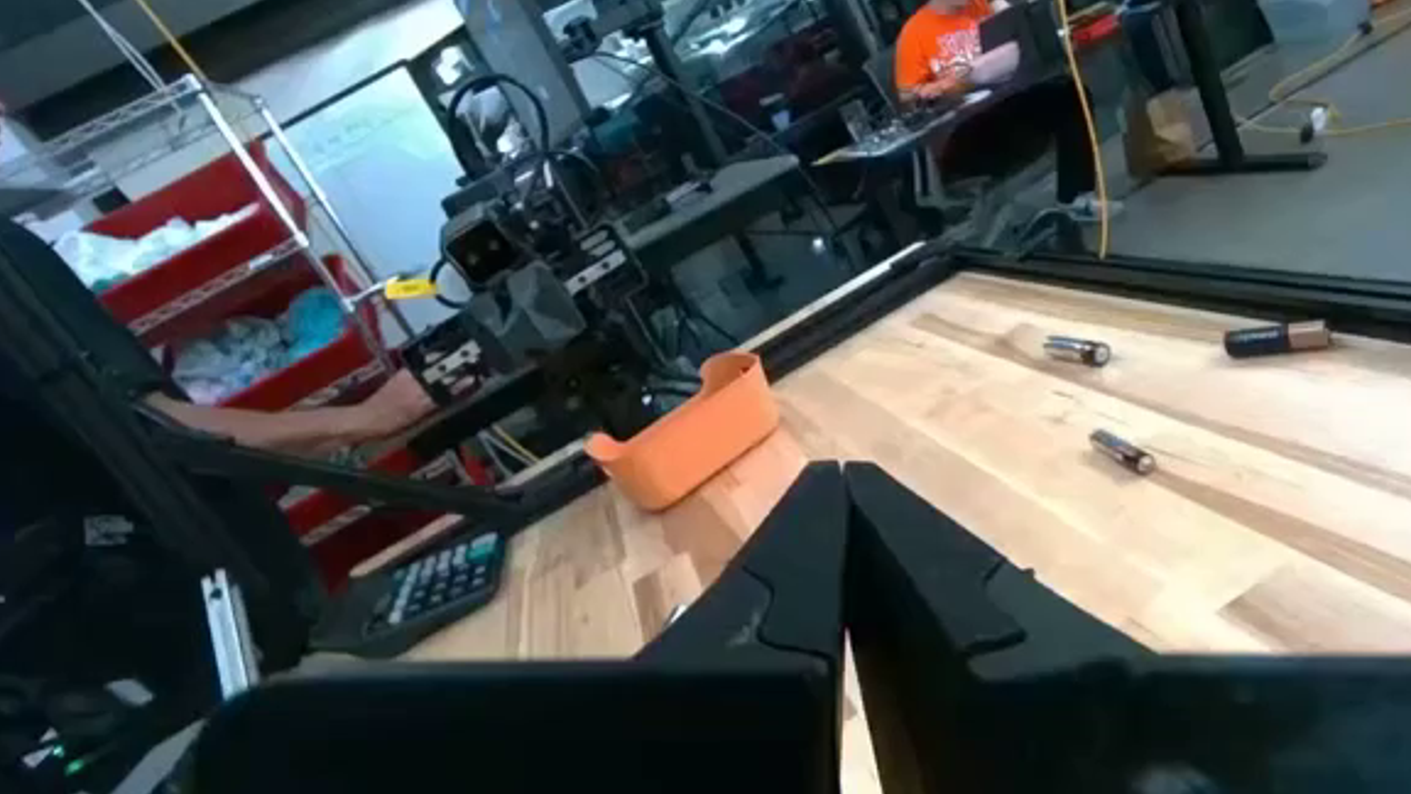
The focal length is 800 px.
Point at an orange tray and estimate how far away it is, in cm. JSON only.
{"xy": [657, 464], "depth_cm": 62.2}
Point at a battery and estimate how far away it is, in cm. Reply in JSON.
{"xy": [1128, 454], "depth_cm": 40.2}
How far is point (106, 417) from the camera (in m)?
0.638
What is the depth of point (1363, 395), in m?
0.370
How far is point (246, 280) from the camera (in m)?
2.130
